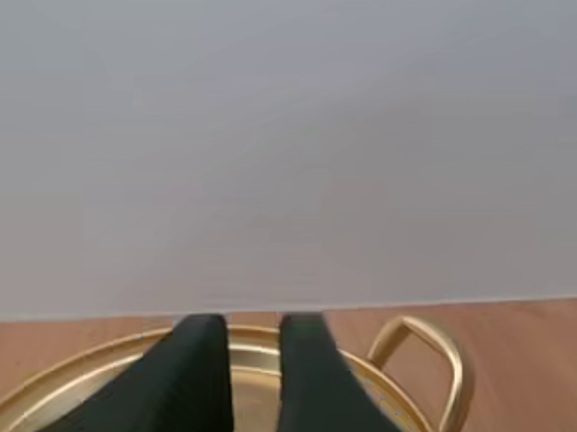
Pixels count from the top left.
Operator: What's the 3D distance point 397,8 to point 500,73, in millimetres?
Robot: 72 mm.
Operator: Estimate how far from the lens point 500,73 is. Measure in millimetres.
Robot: 402 mm.
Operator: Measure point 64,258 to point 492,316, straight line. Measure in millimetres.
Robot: 263 mm.
